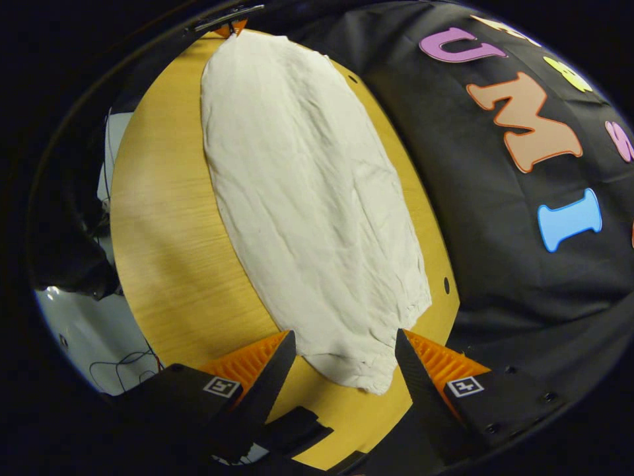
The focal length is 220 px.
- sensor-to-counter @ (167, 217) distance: 13 centimeters
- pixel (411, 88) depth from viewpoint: 51 centimeters
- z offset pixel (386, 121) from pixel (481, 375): 56 centimeters
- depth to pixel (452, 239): 62 centimeters
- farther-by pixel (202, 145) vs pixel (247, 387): 9 centimeters
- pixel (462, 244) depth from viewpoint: 59 centimeters
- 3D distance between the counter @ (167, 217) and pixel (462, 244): 75 centimeters
